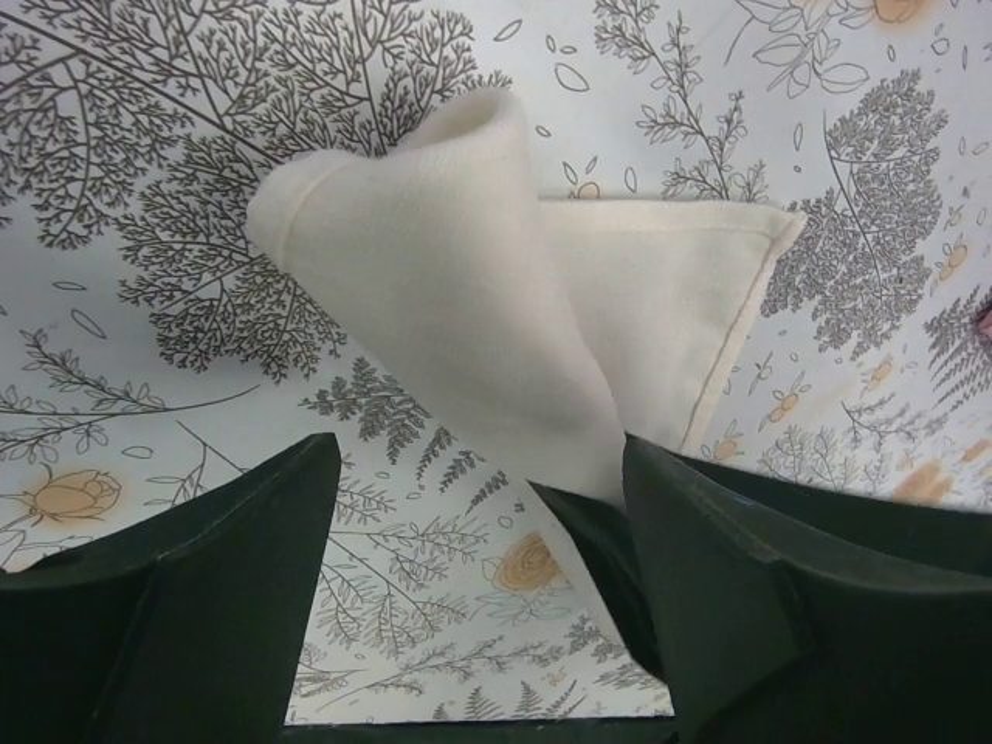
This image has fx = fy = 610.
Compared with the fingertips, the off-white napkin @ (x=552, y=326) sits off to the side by 0.02 metres right.
